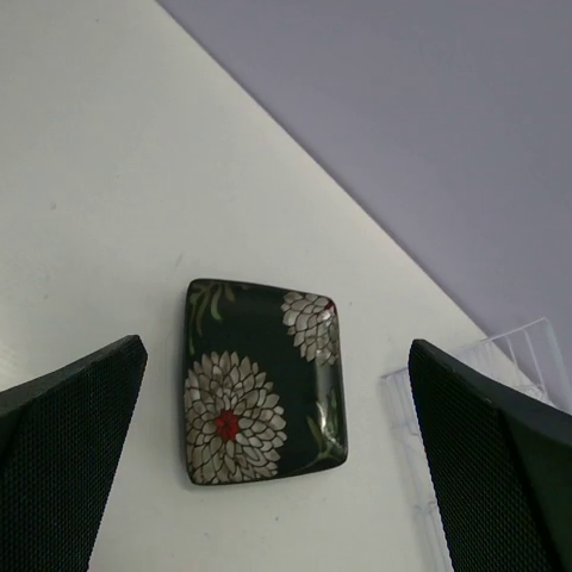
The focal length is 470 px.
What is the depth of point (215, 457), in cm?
41.8
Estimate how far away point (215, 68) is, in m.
0.563
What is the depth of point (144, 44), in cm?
50.9
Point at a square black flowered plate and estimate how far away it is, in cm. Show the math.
Position in the image: (263, 402)
Endpoints: (259, 285), (268, 478)
Size in pixels = √((268 - 259)² + (478 - 285)²) = 193 px
True size ≈ 19.1 cm
Depth = focal length × true size / size in pixels = 470 × 19.1 / 193 = 46.5 cm
